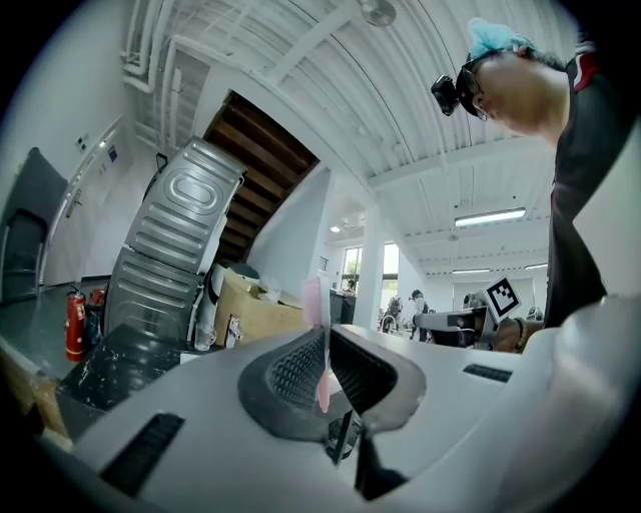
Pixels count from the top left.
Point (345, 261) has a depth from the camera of 13.7 ft.
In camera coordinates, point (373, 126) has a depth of 4.2 ft.
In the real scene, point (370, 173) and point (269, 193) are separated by 4.6 ft, point to point.
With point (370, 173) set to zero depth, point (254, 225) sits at 1.0 ft.
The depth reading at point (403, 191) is 6.7 ft.
